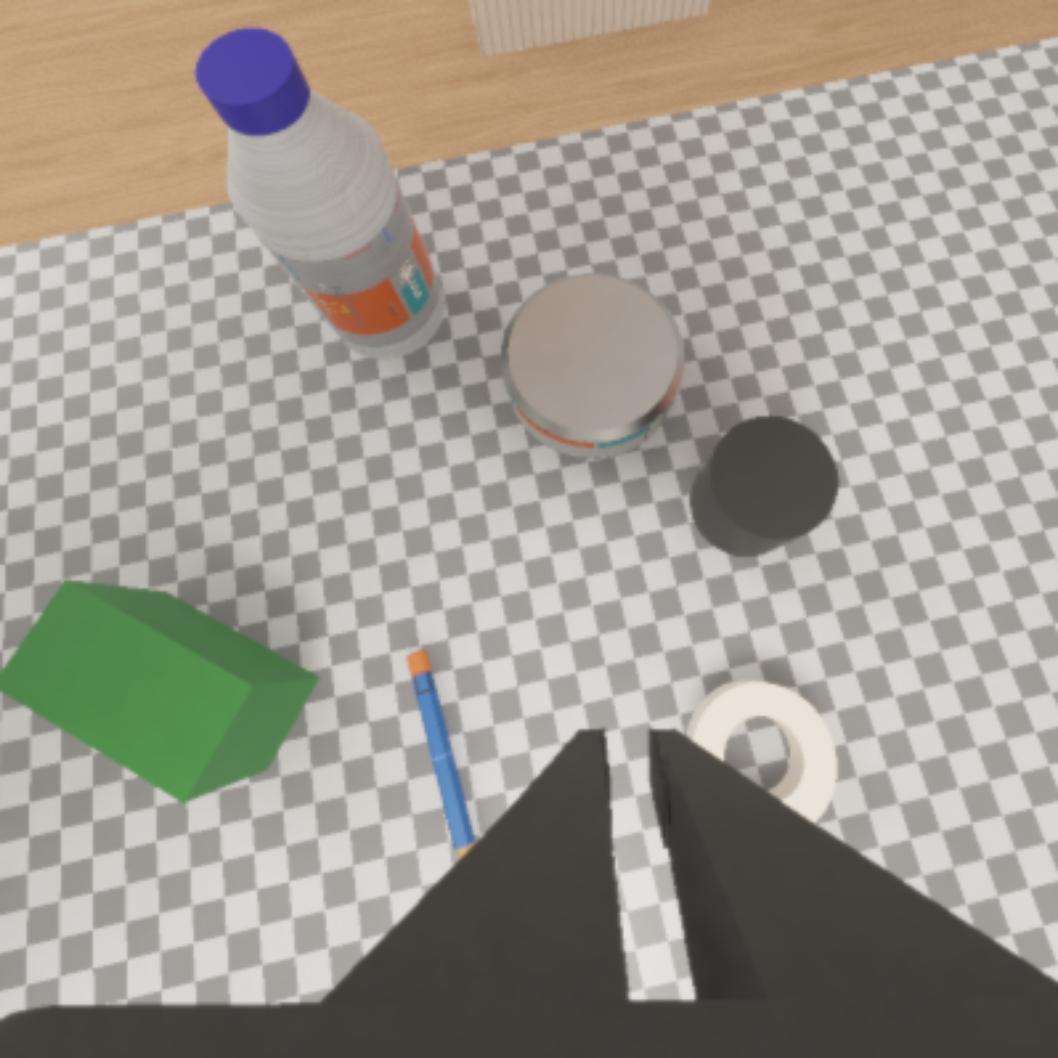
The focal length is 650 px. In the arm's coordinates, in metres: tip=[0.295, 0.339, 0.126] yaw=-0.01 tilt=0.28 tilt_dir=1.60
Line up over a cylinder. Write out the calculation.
Cylinder: pixel (764, 486)
Where the gripper would land: (607, 697)
Offset right in the image ≈ 0.063 m
Offset up in the image ≈ 0.082 m
Image right, in the arm's axes = (cos(yaw), sin(yaw)) = (cos(-0.01), sin(-0.01)) = (1.000, -0.010)
Image up, in the arm's axes = (-sin(yaw), cos(yaw)) = (0.010, 1.000)
Move = offset right × image right + offset up × image up = 0.063 × (1.000, -0.010) + 0.082 × (0.010, 1.000) = (0.064, 0.081) m
New position = tip + move = (0.295, 0.339) + (0.064, 0.081) = (0.359, 0.420) m
Length of the move = √(0.064² + 0.081²) = 0.103 m
Already lined up (within 0.02 m)? 0.103 ≥ 0.02, so no
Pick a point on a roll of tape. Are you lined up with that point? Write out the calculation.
Roll of tape: pixel (804, 741)
Where the gripper would land: (607, 697)
Offset right in the image ≈ 0.079 m
Offset up in the image ≈ -0.015 m
Image right, in the arm's axes = (cos(yaw), sin(yaw)) = (cos(-0.01), sin(-0.01)) = (1.000, -0.010)
Image up, in the arm's axes = (-sin(yaw), cos(yaw)) = (0.010, 1.000)
Move = offset right × image right + offset up × image up = 0.079 × (1.000, -0.010) + (-0.015) × (0.010, 1.000) = (0.079, -0.016) m
New position = tip + move = (0.295, 0.339) + (0.079, -0.016) = (0.374, 0.323) m
Length of the move = √(0.079² + (-0.016)²) = 0.081 m
Lined up (within 0.02 m)? 0.081 ≥ 0.02, so no
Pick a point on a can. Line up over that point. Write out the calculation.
Can: pixel (592, 364)
Where the gripper would land: (607, 697)
Offset right in the image ≈ -0.003 m
Offset up in the image ≈ 0.144 m
Image right, in the arm's axes = (cos(yaw), sin(yaw)) = (cos(-0.01), sin(-0.01)) = (1.000, -0.010)
Image up, in the arm's axes = (-sin(yaw), cos(yaw)) = (0.010, 1.000)
Move = offset right × image right + offset up × image up = -0.003 × (1.000, -0.010) + 0.144 × (0.010, 1.000) = (-0.002, 0.144) m
New position = tip + move = (0.295, 0.339) + (-0.002, 0.144) = (0.293, 0.483) m
Length of the move = √((-0.002)² + 0.144²) = 0.144 m
Already lined up (within 0.02 m)? 0.144 ≥ 0.02, so no
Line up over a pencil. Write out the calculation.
Pencil: pixel (441, 754)
Where the gripper would land: (607, 697)
Offset right in the image ≈ -0.070 m
Offset up in the image ≈ -0.021 m
Image right, in the arm's axes = (cos(yaw), sin(yaw)) = (cos(-0.01), sin(-0.01)) = (1.000, -0.010)
Image up, in the arm's axes = (-sin(yaw), cos(yaw)) = (0.010, 1.000)
Move = offset right × image right + offset up × image up = -0.070 × (1.000, -0.010) + (-0.021) × (0.010, 1.000) = (-0.070, -0.020) m
New position = tip + move = (0.295, 0.339) + (-0.070, -0.020) = (0.225, 0.319) m
Length of the move = √((-0.070)² + (-0.020)²) = 0.073 m
Already lined up (within 0.02 m)? 0.073 ≥ 0.02, so no
